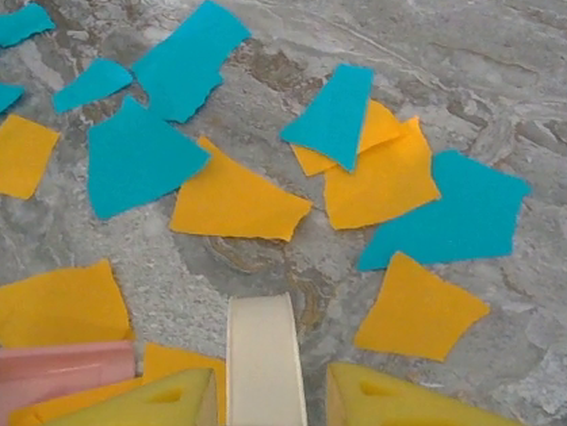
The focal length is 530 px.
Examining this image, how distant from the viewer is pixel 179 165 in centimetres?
29.9

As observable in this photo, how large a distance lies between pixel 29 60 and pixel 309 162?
20.2 cm

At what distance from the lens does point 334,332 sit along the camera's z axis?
10.22 inches

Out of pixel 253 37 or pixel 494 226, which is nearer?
pixel 494 226

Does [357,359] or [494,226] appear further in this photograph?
[494,226]

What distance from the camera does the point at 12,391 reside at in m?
0.246

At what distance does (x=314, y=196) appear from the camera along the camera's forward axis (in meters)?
0.291

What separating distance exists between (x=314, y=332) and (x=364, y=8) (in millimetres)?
218

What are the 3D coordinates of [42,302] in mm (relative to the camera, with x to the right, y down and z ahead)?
(-124, 46, 269)

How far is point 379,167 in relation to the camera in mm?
295

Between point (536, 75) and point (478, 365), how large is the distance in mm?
181

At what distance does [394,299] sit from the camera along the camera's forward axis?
0.263m

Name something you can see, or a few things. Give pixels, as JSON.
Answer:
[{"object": "brush", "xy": [263, 341]}]

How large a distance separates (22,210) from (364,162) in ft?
0.639

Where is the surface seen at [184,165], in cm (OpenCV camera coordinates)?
(-5.6, -2.7, 29.9)

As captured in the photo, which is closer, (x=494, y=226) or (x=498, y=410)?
(x=498, y=410)

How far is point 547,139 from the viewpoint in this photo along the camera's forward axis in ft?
0.989

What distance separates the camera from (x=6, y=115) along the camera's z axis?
32.1cm
